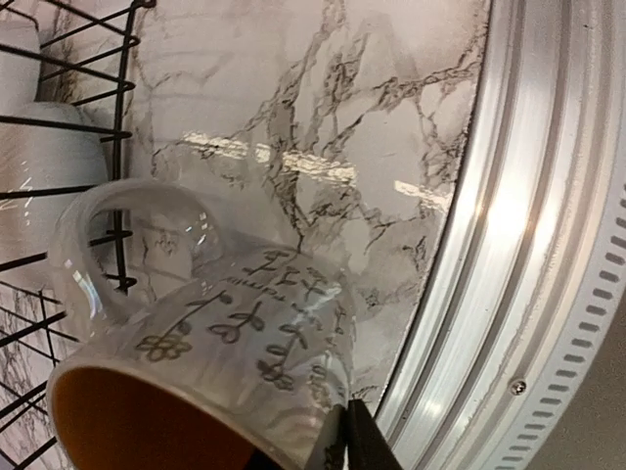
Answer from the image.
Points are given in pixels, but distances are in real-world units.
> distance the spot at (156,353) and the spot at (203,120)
Taking depth into account, the spot at (156,353) and the spot at (203,120) are 13.8 cm apart.
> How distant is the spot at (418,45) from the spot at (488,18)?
The distance separating the spot at (488,18) and the spot at (418,45) is roughly 4.4 cm.
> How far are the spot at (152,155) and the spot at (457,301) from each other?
The real-world distance between the spot at (152,155) and the spot at (457,301) is approximately 18.9 cm.
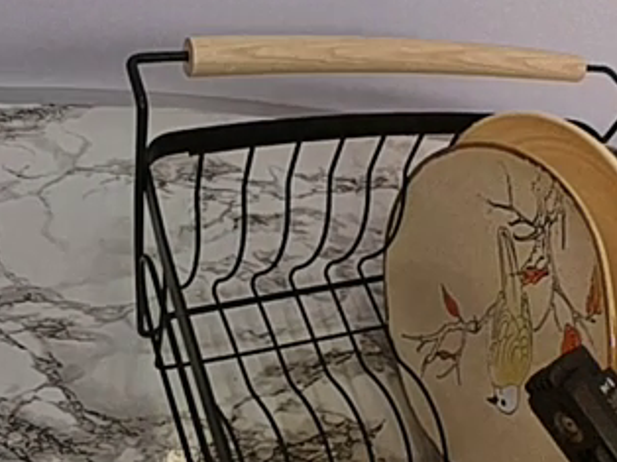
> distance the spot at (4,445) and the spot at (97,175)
Taking depth into account, the spot at (4,445) and the spot at (97,175) are 21.6 cm apart.
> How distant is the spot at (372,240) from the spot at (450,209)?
The distance separating the spot at (450,209) and the spot at (372,240) is roughly 14.1 cm.
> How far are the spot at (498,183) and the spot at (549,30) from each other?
The real-world distance between the spot at (498,183) and the spot at (549,30) is approximately 29.7 cm.
